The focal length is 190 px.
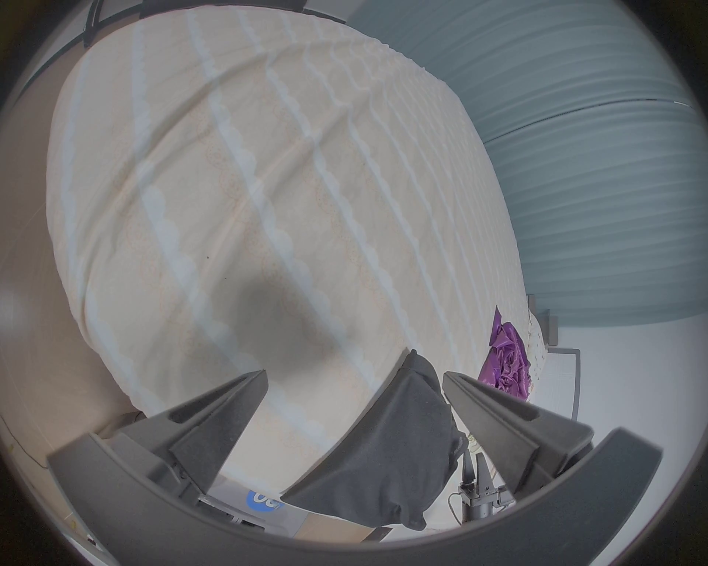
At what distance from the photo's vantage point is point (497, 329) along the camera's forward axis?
464mm

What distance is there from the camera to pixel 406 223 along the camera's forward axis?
0.241 meters

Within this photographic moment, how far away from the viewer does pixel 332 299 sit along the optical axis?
168 mm

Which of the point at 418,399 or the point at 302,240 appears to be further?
the point at 418,399

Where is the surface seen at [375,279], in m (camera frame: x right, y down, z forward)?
(0.024, -0.004, 0.200)

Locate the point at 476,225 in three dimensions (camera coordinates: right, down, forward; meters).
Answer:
(0.319, -0.147, 0.429)

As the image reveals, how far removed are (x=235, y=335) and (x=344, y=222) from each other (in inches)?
5.38

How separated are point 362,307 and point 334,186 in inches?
4.85

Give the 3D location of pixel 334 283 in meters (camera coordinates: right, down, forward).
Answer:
(-0.016, 0.000, 0.171)

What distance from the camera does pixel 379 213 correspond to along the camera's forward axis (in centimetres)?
21.3

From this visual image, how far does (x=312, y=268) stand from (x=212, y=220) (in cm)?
8.6

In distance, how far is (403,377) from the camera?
0.201m

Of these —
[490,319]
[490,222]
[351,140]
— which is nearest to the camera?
[351,140]

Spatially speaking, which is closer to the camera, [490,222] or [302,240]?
[302,240]

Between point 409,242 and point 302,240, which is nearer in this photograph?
point 302,240

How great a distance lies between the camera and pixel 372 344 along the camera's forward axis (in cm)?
19.2

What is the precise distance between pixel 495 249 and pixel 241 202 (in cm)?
69.1

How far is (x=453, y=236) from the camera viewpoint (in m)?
0.327

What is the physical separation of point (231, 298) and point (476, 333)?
456 millimetres

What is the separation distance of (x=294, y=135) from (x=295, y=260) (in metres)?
0.126

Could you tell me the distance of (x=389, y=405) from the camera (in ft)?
0.597

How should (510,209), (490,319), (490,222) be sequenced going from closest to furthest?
(490,319), (490,222), (510,209)

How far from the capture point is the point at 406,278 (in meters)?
0.232
